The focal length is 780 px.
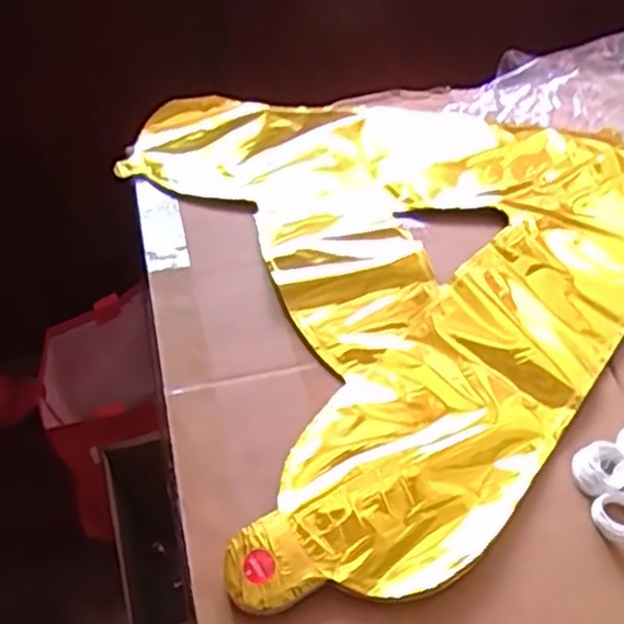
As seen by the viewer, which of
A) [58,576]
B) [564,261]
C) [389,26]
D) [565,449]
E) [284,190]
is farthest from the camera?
[58,576]

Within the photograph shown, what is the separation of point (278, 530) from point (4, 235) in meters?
0.824

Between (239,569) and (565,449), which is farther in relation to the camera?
(565,449)

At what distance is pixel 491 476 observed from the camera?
39.4 centimetres

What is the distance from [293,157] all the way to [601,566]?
0.357 meters

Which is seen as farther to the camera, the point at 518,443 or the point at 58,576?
the point at 58,576

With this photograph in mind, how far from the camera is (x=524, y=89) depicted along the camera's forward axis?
62.2 cm

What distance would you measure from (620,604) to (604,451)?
0.078m

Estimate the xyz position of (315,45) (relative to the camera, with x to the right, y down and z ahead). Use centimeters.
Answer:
(0.5, -36.9, 108.6)

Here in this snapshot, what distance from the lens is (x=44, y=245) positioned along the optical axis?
1082mm

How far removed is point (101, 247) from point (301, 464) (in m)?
0.778

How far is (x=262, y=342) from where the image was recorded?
45.9cm

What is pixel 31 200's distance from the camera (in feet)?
3.257

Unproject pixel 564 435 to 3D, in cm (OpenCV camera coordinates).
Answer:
(13.5, 6.6, 41.1)

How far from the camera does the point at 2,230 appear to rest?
3.445 feet

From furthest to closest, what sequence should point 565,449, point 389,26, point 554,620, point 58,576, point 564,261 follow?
point 58,576, point 389,26, point 564,261, point 565,449, point 554,620

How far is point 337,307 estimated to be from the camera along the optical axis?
18.39 inches

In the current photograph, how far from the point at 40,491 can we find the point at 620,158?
1.168 metres

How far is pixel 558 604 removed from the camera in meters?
0.354

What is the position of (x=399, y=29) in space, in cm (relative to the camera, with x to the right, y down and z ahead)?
(12.0, -38.7, 107.4)

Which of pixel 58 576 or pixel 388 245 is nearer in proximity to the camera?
pixel 388 245

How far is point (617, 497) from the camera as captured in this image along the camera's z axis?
1.261ft

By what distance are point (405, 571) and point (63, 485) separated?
1.159 metres
